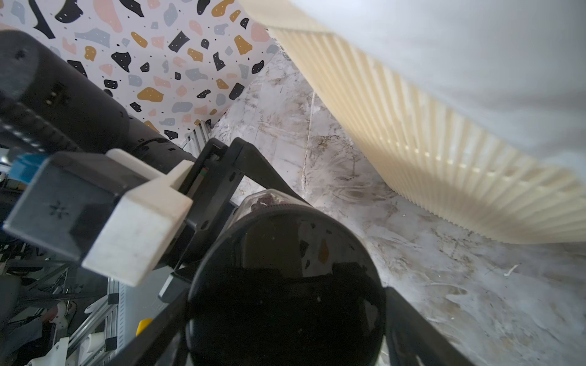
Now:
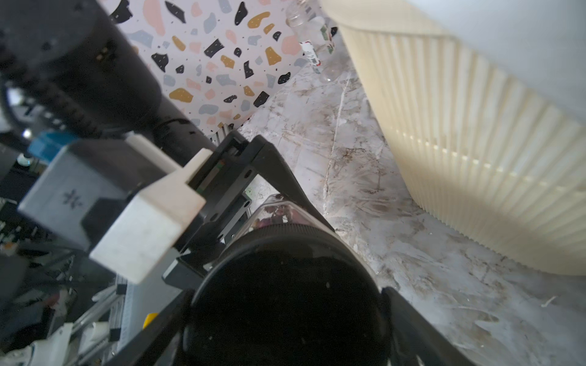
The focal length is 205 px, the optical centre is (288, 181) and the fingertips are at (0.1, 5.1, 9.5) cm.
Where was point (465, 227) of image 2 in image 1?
[433, 207]
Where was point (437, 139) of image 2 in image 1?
[379, 131]
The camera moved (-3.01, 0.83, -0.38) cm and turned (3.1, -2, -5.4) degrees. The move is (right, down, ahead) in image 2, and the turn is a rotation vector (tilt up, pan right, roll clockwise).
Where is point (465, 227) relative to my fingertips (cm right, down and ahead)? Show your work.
Match in image 1: (433, 207)
Lens distortion: small
Without the rotation = (433, 207) rotated by (-3.1, 2, 5.4) degrees = (442, 234)
Shift in x = 442 - 465 = -23 px
Pixels from centre = 442 - 288 = 154 px
Depth = (focal length · move right - pixels from centre · move ahead) / shift = (205 · (-3.01) - 154 · (-0.38)) / (-23) = (-617.05 - (-58.52)) / (-23) = -558.53 / (-23) = 24.3 cm
Right of the camera ≈ 21.0 cm
Down from the camera ≈ 5.1 cm
Offset = (right, down, depth) - fingertips = (21.0, 5.1, 24.3) - (0.1, 5.1, 9.5) = (20.9, 0.0, 14.8) cm
Between the fingers? no
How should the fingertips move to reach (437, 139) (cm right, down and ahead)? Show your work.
Match in image 1: (379, 131)
Lens distortion: small
Without the rotation = (379, 131) rotated by (-3.1, 2, 5.4) degrees = (391, 151)
Shift in x = 391 - 437 = -46 px
Pixels from centre = 391 - 288 = 103 px
Depth = (focal length · move right - pixels from centre · move ahead) / shift = (205 · (-3.01) - 103 · (-0.38)) / (-46) = (-617.05 - (-39.14)) / (-46) = -577.91 / (-46) = 12.6 cm
Right of the camera ≈ 9.2 cm
Down from the camera ≈ -2.4 cm
Offset = (right, down, depth) - fingertips = (9.2, -2.4, 12.6) - (0.1, 5.1, 9.5) = (9.1, -7.5, 3.1) cm
Between the fingers? no
